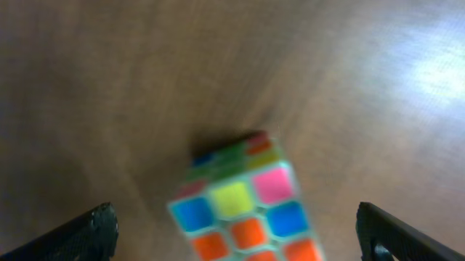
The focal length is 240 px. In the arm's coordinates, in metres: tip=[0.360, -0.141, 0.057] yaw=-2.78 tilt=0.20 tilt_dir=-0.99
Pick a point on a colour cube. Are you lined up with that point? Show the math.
Colour cube: at (236, 207)
Going straight down, the gripper lands at: (231, 203)
Gap right in the picture ~ 0.002 m
Gap up in the picture ~ -0.002 m
Picture right, in the arm's axes = (cos(yaw), sin(yaw)) = (cos(-2.78), sin(-2.78)) = (-0.935, -0.354)
Picture up, in the arm's axes = (-sin(yaw), cos(yaw)) = (0.354, -0.935)
Move = gap right * picture right + gap up * picture up = 0.002 * (-0.935, -0.354) + (-0.002) * (0.354, -0.935) = (-0.003, 0.001) m
New position = tip + move = (0.360, -0.141) + (-0.003, 0.001) = (0.357, -0.140) m
Length of the move = sqrt((-0.003)**2 + 0.001**2) = 0.003 m
Lined up (within 0.02 m)? 0.003 < 0.02, so yes
